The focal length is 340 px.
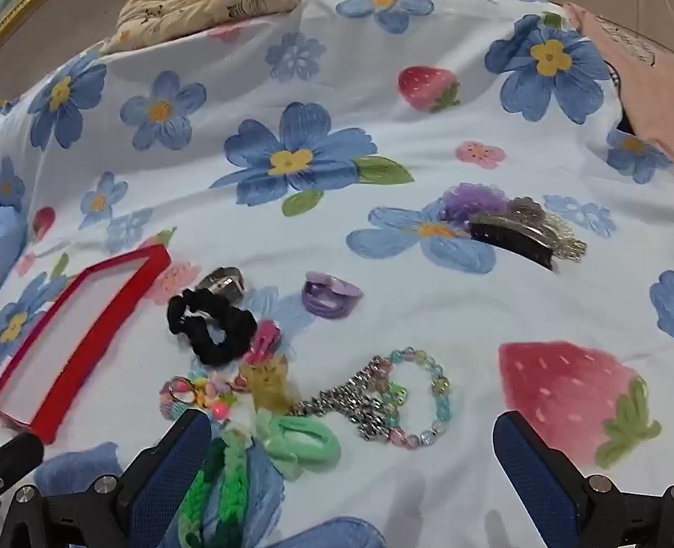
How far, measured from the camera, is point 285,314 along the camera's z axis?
28.0 cm

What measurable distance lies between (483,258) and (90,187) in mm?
775

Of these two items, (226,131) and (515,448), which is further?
(226,131)

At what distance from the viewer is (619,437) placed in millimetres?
126

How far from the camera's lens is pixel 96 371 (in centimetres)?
26.7

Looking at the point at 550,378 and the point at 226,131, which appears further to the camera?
the point at 226,131

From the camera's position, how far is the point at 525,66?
18.53 inches

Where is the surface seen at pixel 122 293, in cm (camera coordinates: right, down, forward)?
(-24.4, 1.5, 32.9)

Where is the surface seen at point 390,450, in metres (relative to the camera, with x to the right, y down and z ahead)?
(0.029, 0.095, 0.164)

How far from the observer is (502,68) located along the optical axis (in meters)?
0.494

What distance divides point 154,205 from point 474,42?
0.657m

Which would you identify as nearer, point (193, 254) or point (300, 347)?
point (300, 347)

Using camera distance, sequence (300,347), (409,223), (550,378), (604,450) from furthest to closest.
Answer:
(409,223), (300,347), (550,378), (604,450)

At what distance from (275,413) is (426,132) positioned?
0.518m

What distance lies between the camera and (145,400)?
226 millimetres

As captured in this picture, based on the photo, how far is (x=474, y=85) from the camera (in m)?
0.519

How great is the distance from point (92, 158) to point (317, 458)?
0.753m

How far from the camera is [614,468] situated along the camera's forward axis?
0.114m

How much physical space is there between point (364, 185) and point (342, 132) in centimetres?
17.4

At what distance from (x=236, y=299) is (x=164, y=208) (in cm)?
32.5

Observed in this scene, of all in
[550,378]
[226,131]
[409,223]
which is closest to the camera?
[550,378]

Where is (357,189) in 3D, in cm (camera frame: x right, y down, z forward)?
(2.8, -11.8, 45.8)

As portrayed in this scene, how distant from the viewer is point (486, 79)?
0.511m
